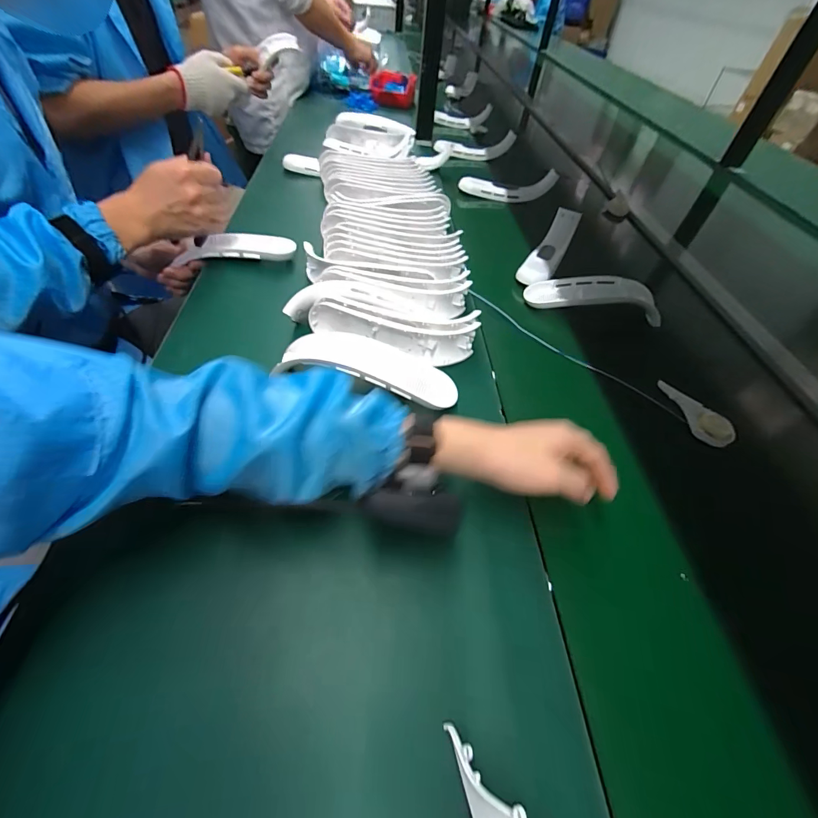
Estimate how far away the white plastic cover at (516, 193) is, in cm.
85.1
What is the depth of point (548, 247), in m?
0.63
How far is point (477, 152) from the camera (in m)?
1.00
